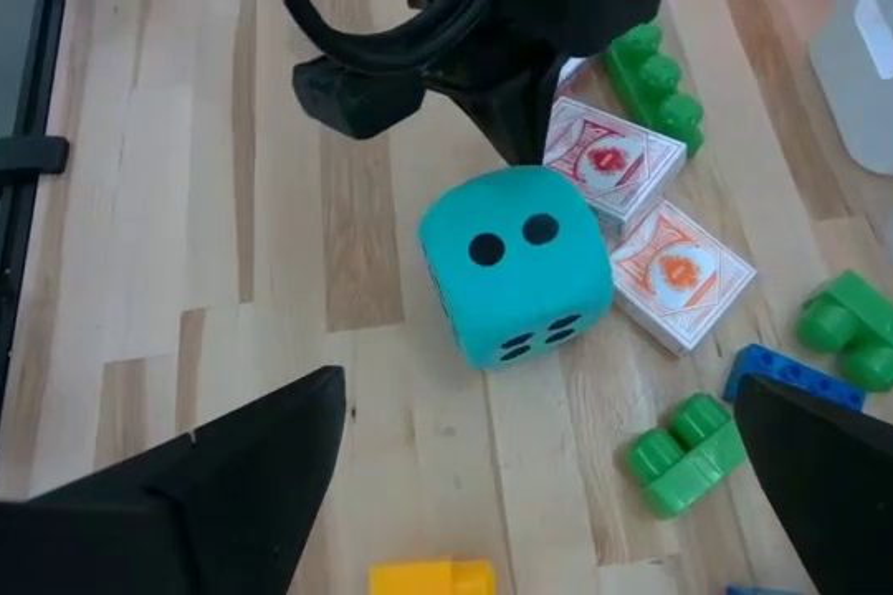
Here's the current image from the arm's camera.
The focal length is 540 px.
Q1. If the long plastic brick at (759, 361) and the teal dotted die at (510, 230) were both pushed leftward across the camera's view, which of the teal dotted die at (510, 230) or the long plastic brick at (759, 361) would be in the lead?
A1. the teal dotted die

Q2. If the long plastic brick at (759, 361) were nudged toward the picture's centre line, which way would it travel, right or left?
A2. left

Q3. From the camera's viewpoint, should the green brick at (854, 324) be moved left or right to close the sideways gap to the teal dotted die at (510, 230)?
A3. left

